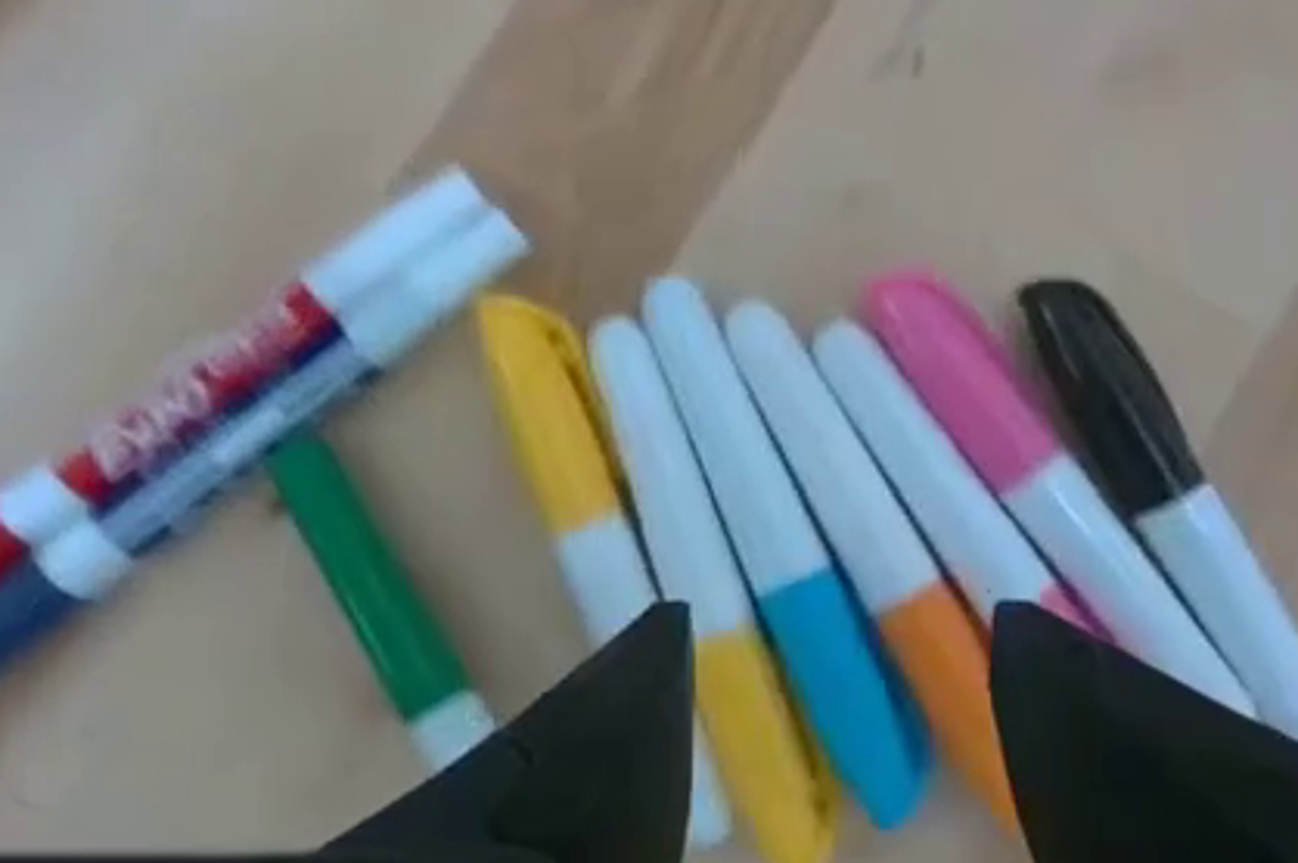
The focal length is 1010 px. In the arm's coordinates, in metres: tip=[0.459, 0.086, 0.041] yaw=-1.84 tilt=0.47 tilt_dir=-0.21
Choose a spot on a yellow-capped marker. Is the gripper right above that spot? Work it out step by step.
Yellow-capped marker: at (532, 346)
Spot straight below the gripper: (824, 617)
Gap right in the image ≈ -0.044 m
Gap up in the image ≈ 0.041 m
Image right, in the arm's axes = (cos(yaw), sin(yaw)) = (cos(-1.84), sin(-1.84)) = (-0.266, -0.964)
Image up, in the arm's axes = (-sin(yaw), cos(yaw)) = (0.964, -0.266)
Move = gap right · image right + gap up · image up = -0.044 · (-0.266, -0.964) + 0.041 · (0.964, -0.266) = (0.051, 0.032) m
Target = tip + move = (0.459, 0.086) + (0.051, 0.032) = (0.510, 0.118) m
Distance to move = √(0.051² + 0.032²) = 0.060 m
Lined up (within 0.02 m)? 0.060 ≥ 0.02, so no
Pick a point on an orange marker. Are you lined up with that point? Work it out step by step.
Orange marker: at (933, 631)
Spot straight below the gripper: (824, 617)
Gap right in the image ≈ 0.016 m
Gap up in the image ≈ -0.002 m
Image right, in the arm's axes = (cos(yaw), sin(yaw)) = (cos(-1.84), sin(-1.84)) = (-0.266, -0.964)
Image up, in the arm's axes = (-sin(yaw), cos(yaw)) = (0.964, -0.266)
Move = gap right · image right + gap up · image up = 0.016 · (-0.266, -0.964) + (-0.002) · (0.964, -0.266) = (-0.006, -0.015) m
Target = tip + move = (0.459, 0.086) + (-0.006, -0.015) = (0.453, 0.071) m
Distance to move = √((-0.006)² + (-0.015)²) = 0.016 m
Lined up (within 0.02 m)? 0.016 < 0.02, so yes
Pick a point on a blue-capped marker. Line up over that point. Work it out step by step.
Blue-capped marker: at (861, 718)
Spot straight below the gripper: (824, 617)
Gap right in the image ≈ 0.006 m
Gap up in the image ≈ -0.015 m
Image right, in the arm's axes = (cos(yaw), sin(yaw)) = (cos(-1.84), sin(-1.84)) = (-0.266, -0.964)
Image up, in the arm's axes = (-sin(yaw), cos(yaw)) = (0.964, -0.266)
Move = gap right · image right + gap up · image up = 0.006 · (-0.266, -0.964) + (-0.015) · (0.964, -0.266) = (-0.016, -0.002) m
Target = tip + move = (0.459, 0.086) + (-0.016, -0.002) = (0.443, 0.084) m
Distance to move = √((-0.016)² + (-0.002)²) = 0.016 m
Lined up already (within 0.02 m)? 0.016 < 0.02, so yes
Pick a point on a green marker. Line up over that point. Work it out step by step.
Green marker: at (386, 613)
Spot straight below the gripper: (824, 617)
Gap right in the image ≈ -0.066 m
Gap up in the image ≈ -0.001 m
Image right, in the arm's axes = (cos(yaw), sin(yaw)) = (cos(-1.84), sin(-1.84)) = (-0.266, -0.964)
Image up, in the arm's axes = (-sin(yaw), cos(yaw)) = (0.964, -0.266)
Move = gap right · image right + gap up · image up = -0.066 · (-0.266, -0.964) + (-0.001) · (0.964, -0.266) = (0.017, 0.064) m
Target = tip + move = (0.459, 0.086) + (0.017, 0.064) = (0.476, 0.150) m
Distance to move = √(0.017² + 0.064²) = 0.066 m
Lined up already (within 0.02 m)? 0.066 ≥ 0.02, so no
